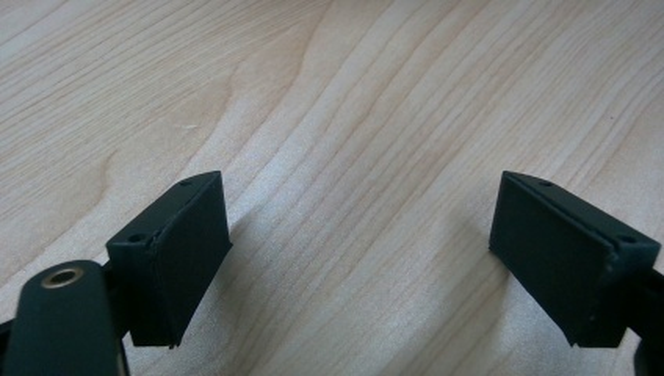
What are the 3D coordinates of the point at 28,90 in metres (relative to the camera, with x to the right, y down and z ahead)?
(-0.116, -0.038, 0.129)

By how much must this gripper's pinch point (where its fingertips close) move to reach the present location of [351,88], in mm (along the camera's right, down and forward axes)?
(-2, -45, 16)

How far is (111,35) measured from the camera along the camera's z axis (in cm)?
14.2

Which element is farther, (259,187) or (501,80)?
(501,80)

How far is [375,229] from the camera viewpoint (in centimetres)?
10.5

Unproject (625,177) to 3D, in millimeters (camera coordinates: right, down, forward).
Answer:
(99, -4, 113)

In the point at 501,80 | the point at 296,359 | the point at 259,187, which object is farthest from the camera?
the point at 501,80

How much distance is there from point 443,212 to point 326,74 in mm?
69

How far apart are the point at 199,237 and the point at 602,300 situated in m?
0.081

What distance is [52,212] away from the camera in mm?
107

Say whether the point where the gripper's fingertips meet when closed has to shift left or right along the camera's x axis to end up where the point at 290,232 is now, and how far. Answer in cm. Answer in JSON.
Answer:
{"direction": "left", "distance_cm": 2.2}

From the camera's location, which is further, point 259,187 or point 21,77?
point 21,77

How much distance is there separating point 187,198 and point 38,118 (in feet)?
0.311

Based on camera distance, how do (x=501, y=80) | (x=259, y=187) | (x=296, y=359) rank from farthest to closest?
1. (x=501, y=80)
2. (x=259, y=187)
3. (x=296, y=359)

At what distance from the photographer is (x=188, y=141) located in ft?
0.390

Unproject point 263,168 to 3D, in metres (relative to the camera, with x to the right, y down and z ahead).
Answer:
(-0.023, -0.007, 0.114)

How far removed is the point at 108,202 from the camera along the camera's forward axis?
0.109 metres

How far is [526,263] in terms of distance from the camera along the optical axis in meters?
0.080

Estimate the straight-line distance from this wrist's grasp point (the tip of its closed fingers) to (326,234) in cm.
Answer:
1.6

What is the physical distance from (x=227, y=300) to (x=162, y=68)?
0.314 feet

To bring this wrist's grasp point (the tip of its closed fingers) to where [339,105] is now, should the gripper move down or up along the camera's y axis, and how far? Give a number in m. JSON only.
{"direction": "up", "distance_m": 0.038}

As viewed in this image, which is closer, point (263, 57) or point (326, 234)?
point (326, 234)

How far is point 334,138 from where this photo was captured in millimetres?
119

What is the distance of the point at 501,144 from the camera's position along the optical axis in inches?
4.67

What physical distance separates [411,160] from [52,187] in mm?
119

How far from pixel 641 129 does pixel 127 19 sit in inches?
8.19

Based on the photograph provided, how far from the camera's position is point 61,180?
11.2 centimetres
